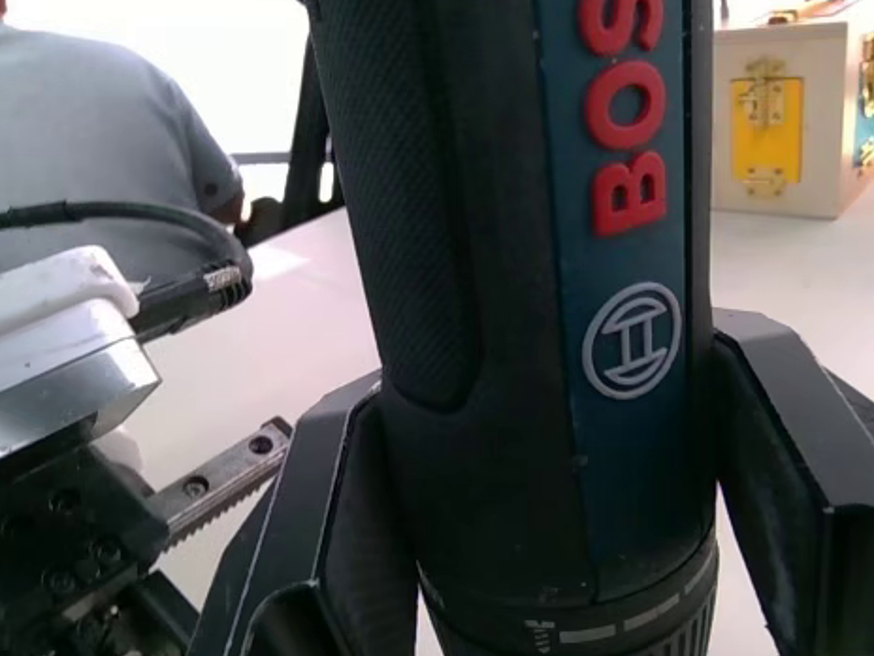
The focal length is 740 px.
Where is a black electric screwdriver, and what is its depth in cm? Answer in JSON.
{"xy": [511, 46], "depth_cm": 5.8}
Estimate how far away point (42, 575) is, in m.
0.132
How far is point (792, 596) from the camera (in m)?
0.064
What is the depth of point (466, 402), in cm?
7.0
